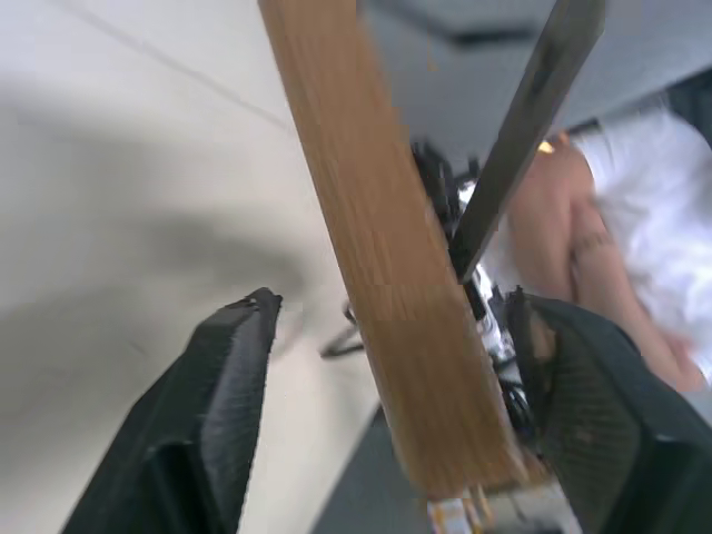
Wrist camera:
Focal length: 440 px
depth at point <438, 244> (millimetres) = 100
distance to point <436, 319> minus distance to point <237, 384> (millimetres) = 23
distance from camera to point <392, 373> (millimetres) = 97
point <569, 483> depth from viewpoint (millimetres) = 75
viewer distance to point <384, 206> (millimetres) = 102
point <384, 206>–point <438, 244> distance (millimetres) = 15
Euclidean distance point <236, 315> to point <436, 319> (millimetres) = 42
